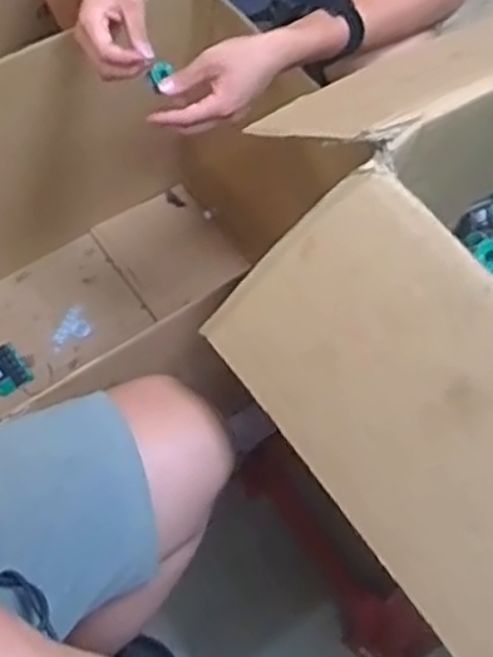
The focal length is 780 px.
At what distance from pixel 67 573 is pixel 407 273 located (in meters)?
0.327

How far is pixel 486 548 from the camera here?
1.702 feet

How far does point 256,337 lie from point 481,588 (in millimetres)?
215

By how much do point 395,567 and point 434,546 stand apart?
0.030 metres

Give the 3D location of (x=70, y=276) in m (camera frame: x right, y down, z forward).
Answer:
(-0.339, -0.100, 1.461)

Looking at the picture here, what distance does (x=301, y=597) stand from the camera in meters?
1.100

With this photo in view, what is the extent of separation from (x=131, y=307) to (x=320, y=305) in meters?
0.914

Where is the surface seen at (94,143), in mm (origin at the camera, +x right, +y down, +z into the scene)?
(-270, -328, 1349)

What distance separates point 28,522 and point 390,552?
0.255 metres

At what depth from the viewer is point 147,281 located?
4.797ft

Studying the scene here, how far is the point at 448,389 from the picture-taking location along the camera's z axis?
0.518 meters

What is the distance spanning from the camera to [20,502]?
56.3 centimetres

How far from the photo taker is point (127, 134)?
136.9cm

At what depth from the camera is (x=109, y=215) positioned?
1.514 metres

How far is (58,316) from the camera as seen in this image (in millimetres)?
1415

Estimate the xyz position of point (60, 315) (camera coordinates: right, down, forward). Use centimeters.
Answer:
(-34.7, -2.5, 141.6)

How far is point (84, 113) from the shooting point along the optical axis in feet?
4.185
